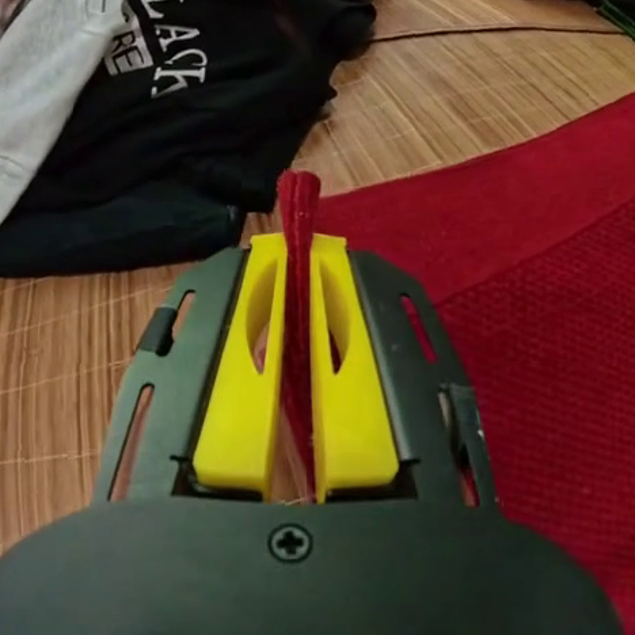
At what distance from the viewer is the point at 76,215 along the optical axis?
39.6 cm

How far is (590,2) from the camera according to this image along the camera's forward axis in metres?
0.723

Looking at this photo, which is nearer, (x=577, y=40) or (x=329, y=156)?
(x=329, y=156)

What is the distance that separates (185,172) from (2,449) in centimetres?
37.9

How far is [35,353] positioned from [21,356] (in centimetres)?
2.3

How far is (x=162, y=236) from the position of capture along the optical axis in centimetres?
38.3

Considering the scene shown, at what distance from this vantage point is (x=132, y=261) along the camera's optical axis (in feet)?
1.296

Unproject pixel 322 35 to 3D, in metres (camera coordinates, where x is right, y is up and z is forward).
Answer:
(0.015, 0.455, 0.512)

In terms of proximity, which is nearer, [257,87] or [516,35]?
[257,87]

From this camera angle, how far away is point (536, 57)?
58.1cm

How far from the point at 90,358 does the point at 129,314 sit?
0.212ft

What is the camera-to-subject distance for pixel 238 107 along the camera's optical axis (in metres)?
0.411

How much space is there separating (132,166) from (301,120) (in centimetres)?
24.1

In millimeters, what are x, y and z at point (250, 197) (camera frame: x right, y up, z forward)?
(-77, 138, 421)

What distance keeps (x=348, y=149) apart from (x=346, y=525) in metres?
0.496

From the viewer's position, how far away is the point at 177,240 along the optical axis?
38.6 cm

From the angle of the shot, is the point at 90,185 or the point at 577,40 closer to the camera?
the point at 90,185

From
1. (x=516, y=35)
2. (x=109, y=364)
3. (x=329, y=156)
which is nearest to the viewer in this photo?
(x=109, y=364)

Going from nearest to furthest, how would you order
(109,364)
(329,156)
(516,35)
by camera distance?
(109,364)
(329,156)
(516,35)

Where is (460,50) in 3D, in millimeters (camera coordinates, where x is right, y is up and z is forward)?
(288, 495, 587)

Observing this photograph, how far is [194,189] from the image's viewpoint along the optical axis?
40.7 centimetres

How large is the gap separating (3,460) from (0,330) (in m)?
0.165

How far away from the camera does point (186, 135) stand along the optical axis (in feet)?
1.290
